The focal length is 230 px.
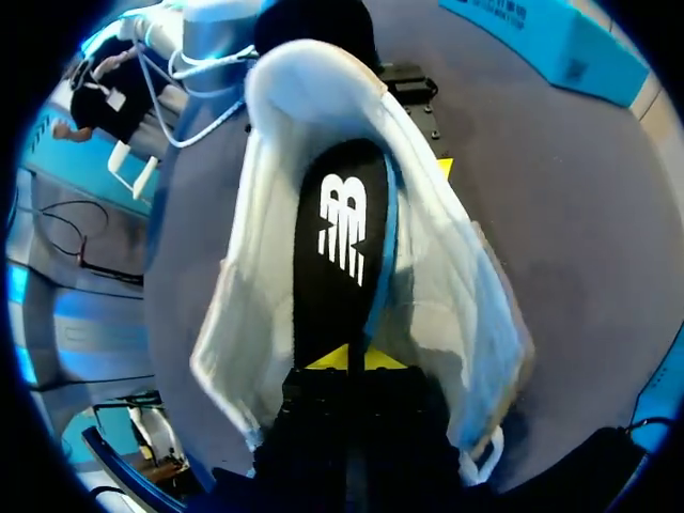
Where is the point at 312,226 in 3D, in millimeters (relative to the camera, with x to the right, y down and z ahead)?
(-23, -19, 112)

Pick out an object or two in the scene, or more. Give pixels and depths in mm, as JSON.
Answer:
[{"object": "black insole", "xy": [337, 246], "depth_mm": 108}]

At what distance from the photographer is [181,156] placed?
257 millimetres

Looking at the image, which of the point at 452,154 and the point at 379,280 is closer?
the point at 379,280

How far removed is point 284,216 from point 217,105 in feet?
1.173

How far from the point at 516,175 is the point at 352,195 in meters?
0.138

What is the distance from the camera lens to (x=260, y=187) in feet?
0.278

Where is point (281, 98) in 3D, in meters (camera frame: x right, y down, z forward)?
(-0.029, -0.063, 0.066)

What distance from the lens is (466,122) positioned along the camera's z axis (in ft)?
0.501

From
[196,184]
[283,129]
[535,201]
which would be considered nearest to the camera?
[283,129]

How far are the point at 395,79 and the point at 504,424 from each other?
250 millimetres

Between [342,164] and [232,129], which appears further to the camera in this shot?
[232,129]

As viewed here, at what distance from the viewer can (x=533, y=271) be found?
12.4 cm

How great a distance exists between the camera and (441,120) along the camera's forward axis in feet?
0.520

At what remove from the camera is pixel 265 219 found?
92 mm

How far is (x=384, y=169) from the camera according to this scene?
0.101 m

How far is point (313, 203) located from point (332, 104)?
52mm

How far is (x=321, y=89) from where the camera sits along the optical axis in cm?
6.5
